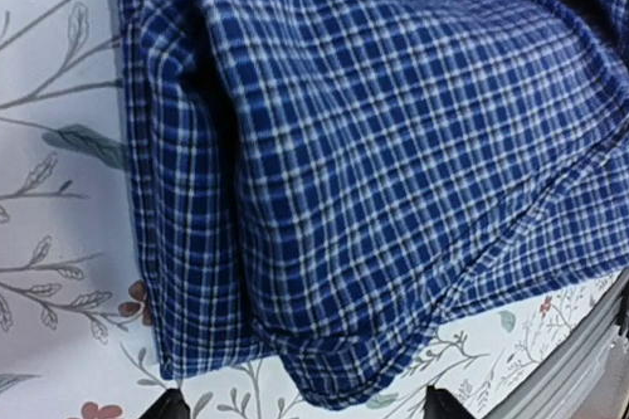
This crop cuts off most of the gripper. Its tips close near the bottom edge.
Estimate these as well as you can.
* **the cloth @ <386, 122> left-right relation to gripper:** right
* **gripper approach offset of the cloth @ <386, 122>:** 37 millimeters
